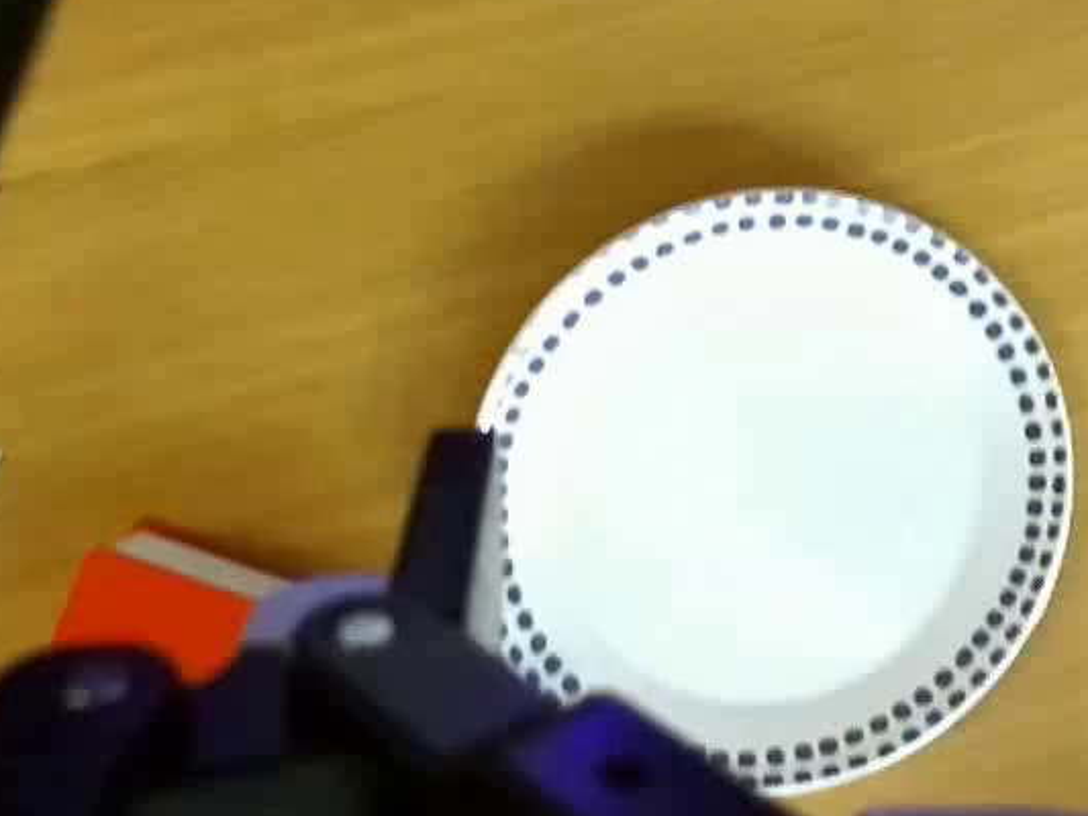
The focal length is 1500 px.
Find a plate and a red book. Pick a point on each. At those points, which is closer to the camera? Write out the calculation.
Plate: at (774, 409), depth ≈ 64.2 cm
Red book: at (166, 596), depth ≈ 56.9 cm
Comparison: 56.9 < 64.2
Answer: red book
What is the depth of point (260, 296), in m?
0.601
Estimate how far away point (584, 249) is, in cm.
62.3
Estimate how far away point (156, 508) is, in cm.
60.4
